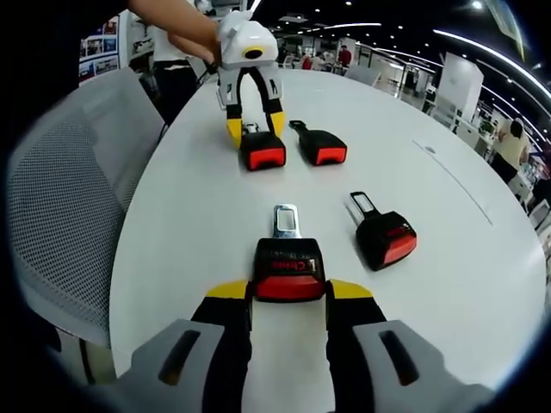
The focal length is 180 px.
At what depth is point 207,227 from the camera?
0.17 meters

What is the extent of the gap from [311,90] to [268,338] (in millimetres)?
751

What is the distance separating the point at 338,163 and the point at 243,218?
0.556 ft

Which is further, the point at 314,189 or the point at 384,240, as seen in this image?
the point at 314,189

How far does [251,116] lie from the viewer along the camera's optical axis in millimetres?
392

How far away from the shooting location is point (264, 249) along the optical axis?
12.9 centimetres

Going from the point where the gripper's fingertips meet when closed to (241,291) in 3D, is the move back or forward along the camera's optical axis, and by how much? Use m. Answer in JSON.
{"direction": "back", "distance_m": 0.034}

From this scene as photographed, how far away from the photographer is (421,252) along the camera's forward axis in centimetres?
16.0

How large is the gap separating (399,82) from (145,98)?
603.5cm

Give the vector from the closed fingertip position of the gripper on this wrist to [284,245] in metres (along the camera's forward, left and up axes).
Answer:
(0.006, 0.002, 0.030)

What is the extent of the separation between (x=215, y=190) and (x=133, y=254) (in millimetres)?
124

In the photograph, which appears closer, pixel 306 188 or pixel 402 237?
pixel 402 237

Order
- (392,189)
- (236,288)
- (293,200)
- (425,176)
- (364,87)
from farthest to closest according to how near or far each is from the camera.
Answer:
(364,87)
(425,176)
(392,189)
(293,200)
(236,288)

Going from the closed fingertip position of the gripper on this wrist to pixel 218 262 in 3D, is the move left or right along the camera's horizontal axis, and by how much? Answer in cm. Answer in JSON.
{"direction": "left", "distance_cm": 5.9}

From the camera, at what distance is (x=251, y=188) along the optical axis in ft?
0.71

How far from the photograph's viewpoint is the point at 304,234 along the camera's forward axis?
0.17 m

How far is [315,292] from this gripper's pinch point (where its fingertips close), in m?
0.02

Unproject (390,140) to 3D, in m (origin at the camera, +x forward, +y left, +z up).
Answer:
(0.365, -0.264, 0.151)

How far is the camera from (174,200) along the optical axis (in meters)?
0.19

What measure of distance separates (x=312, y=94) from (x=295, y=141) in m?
0.40

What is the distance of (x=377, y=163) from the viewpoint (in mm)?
281

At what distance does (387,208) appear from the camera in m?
0.20

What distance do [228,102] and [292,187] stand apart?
15.0 cm

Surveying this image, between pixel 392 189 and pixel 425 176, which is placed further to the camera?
pixel 425 176

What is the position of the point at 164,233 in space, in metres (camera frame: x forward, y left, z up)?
(0.161, 0.122, -0.032)

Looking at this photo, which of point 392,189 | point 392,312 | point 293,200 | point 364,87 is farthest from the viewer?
point 364,87

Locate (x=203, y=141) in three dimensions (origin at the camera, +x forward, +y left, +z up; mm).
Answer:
(298, 142, 113)
